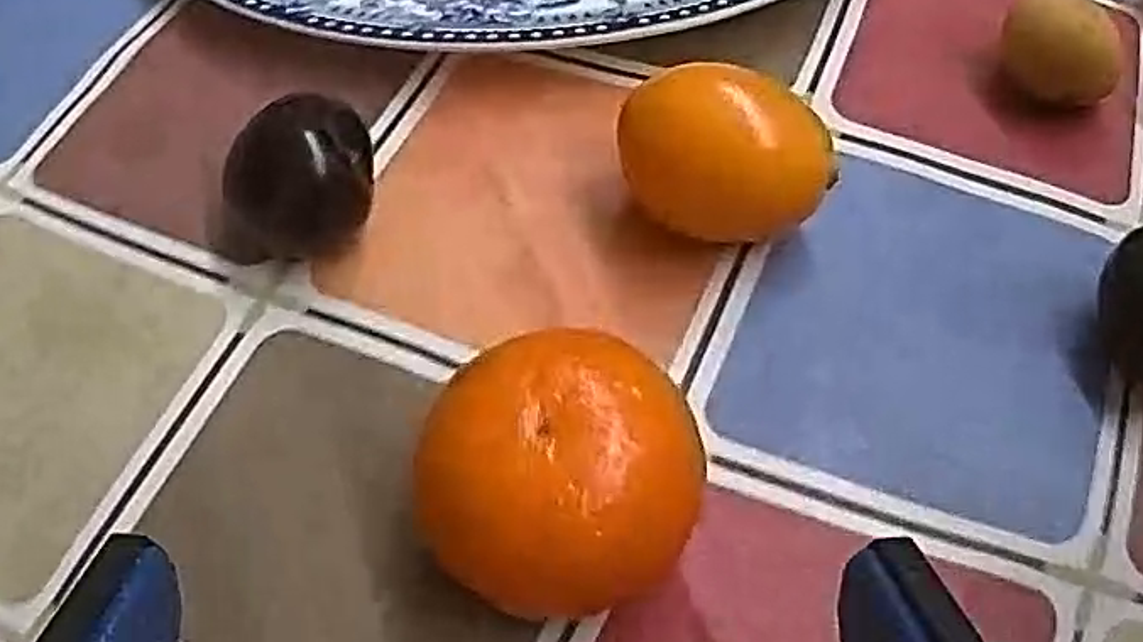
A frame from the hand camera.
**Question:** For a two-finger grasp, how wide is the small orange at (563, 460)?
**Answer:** Roughly 3.8 centimeters.

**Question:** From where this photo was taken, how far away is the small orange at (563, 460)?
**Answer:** About 12.7 centimeters.

